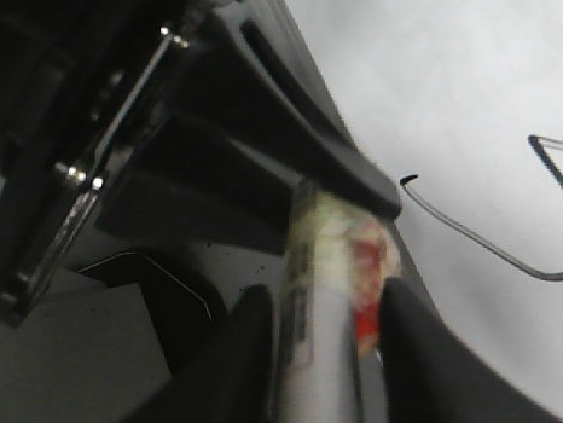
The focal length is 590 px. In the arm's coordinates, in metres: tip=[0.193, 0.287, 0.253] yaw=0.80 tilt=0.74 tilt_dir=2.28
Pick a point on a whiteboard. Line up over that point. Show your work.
Whiteboard: pixel (463, 13)
Going straight down, the gripper lands at: (333, 325)
Offset right in the picture ≈ 0.061 m
Offset up in the picture ≈ 0.124 m
Picture right, in the arm's axes = (cos(yaw), sin(yaw)) = (cos(0.80), sin(0.80)) = (0.697, 0.717)
Picture up, in the arm's axes = (-sin(yaw), cos(yaw)) = (-0.717, 0.697)
Move = offset right * picture right + offset up * picture up = 0.061 * (0.697, 0.717) + 0.124 * (-0.717, 0.697) = (-0.046, 0.130) m
New position = tip + move = (0.193, 0.287) + (-0.046, 0.130) = (0.147, 0.417) m
Distance to move = sqrt((-0.046)^2 + 0.130^2) = 0.138 m
Lined up before the move (within 0.02 m)? 0.138 >= 0.02, so no
